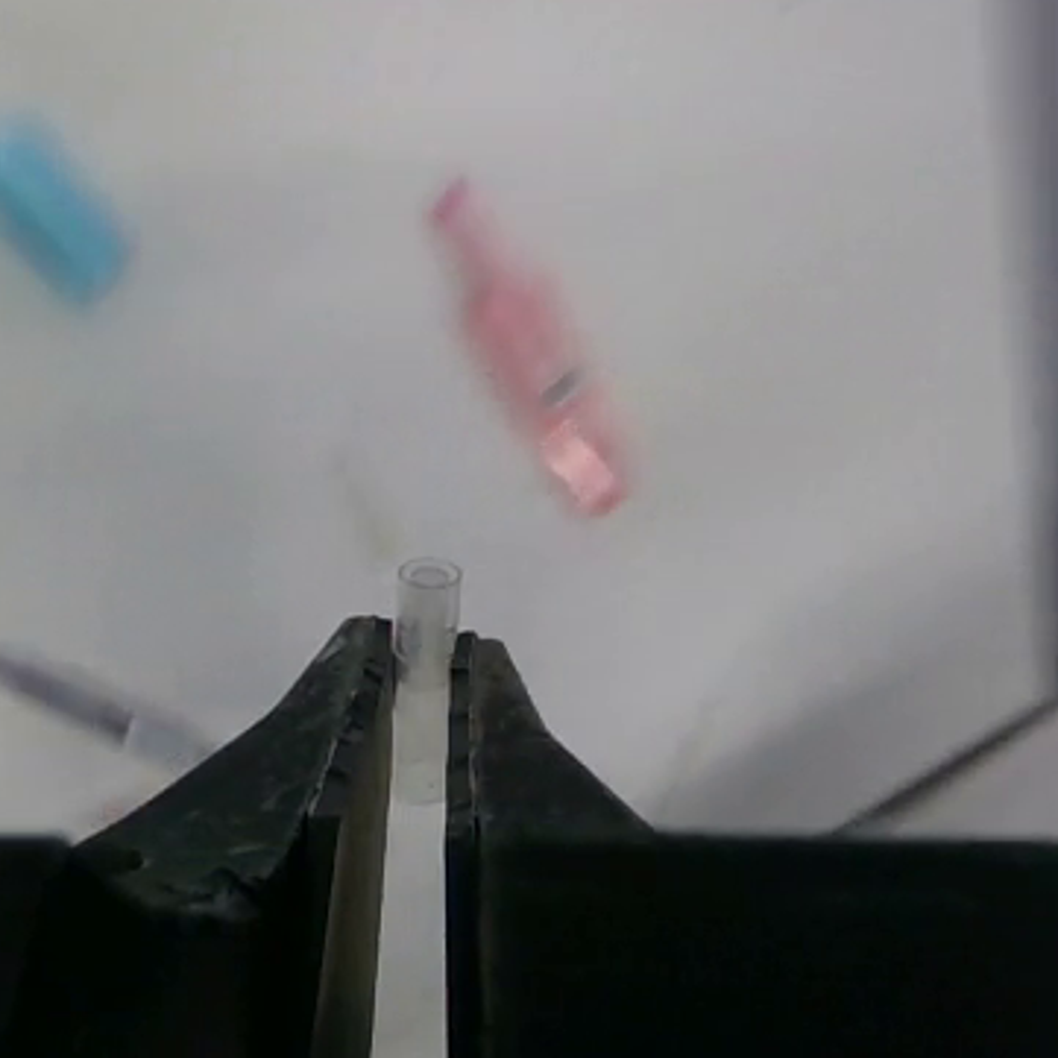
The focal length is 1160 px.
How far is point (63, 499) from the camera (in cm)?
30.5
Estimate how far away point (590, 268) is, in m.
0.385
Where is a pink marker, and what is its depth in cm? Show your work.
Pixel: (517, 329)
Edges: (452, 182), (601, 514)
Apparent span = √((601 − 452)² + (514 − 182)²) = 364 px
True span ≈ 12.0 cm
Distance from the camera = focal length × true span / apparent span = 1160 × 12.0 / 364 = 38.2 cm
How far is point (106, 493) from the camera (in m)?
0.311
